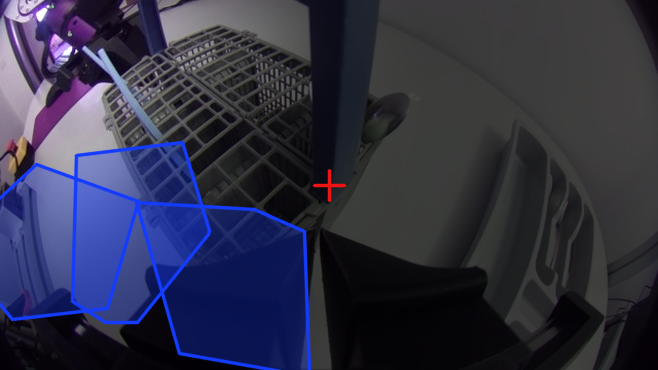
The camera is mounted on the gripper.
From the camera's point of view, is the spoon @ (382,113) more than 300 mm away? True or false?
false
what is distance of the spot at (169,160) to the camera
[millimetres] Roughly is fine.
108
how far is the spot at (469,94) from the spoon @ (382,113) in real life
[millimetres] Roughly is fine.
386
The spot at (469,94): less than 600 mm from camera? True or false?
true
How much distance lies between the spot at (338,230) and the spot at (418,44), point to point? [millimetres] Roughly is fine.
499
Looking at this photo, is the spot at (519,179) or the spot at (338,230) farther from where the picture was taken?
spot at (519,179)
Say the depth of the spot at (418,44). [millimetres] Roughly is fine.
472
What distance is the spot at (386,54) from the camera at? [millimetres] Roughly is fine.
414
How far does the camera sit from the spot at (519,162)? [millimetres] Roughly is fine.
300
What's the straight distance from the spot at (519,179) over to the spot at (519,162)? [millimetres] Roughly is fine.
39
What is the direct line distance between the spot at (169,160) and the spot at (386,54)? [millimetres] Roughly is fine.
440
